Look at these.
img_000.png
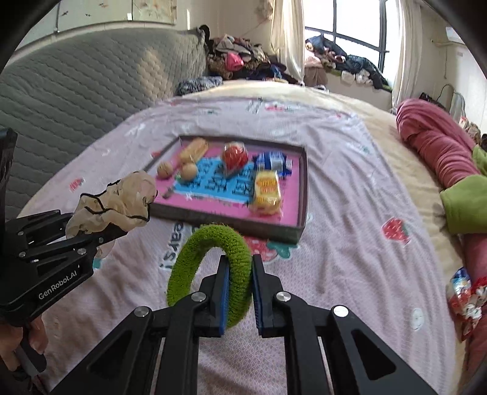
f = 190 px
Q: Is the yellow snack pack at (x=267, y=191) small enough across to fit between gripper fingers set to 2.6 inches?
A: yes
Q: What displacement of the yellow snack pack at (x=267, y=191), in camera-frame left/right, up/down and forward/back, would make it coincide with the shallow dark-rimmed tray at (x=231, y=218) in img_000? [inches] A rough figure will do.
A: 2 inches left, 2 inches down and 1 inch back
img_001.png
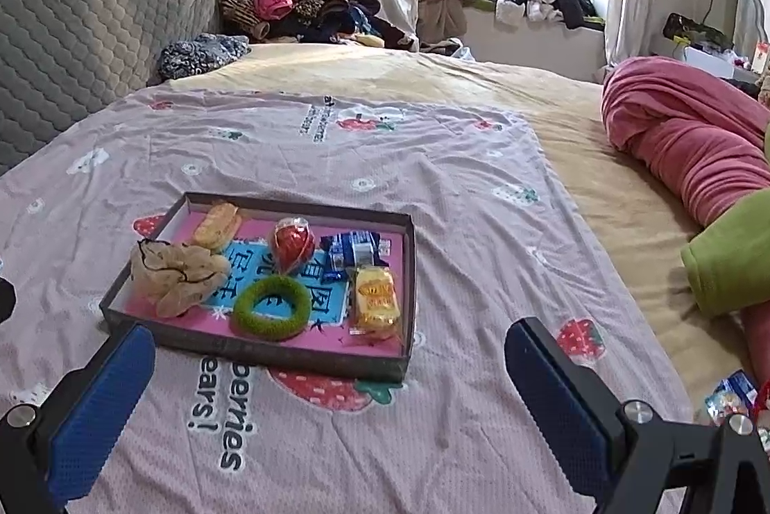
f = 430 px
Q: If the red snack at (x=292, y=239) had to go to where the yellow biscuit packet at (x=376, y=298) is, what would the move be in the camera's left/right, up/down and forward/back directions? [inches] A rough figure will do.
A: 3 inches right, 2 inches down and 2 inches back
